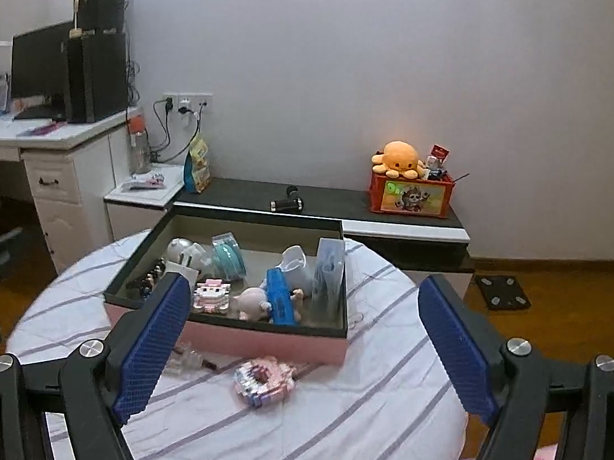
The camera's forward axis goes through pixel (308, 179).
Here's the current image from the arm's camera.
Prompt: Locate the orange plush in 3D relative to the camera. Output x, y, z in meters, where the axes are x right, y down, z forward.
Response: (0.364, -0.102, 1.276)

